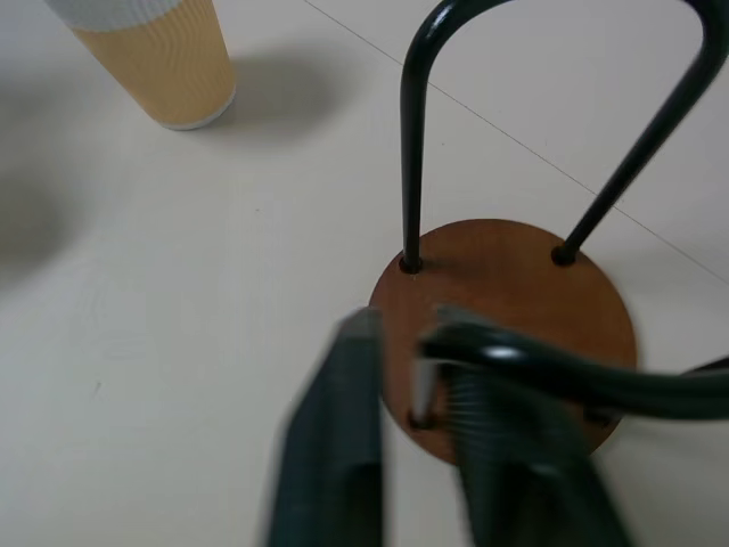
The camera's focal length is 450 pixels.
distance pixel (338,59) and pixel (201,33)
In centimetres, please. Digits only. 8.6
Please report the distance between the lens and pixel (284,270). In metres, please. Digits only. 0.215
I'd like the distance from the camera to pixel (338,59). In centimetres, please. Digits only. 27.2
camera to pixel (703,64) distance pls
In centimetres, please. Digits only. 9.9
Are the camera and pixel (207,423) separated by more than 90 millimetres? yes
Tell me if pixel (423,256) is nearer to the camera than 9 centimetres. no
